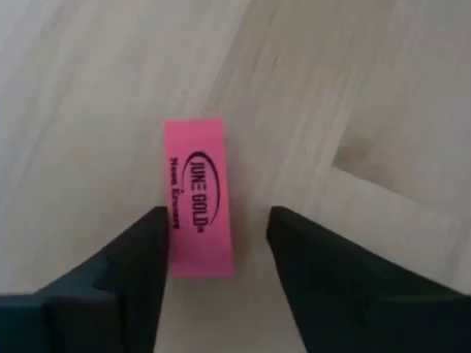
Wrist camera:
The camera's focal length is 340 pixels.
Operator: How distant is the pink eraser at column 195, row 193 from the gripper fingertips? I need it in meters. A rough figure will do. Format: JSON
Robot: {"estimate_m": 0.02}
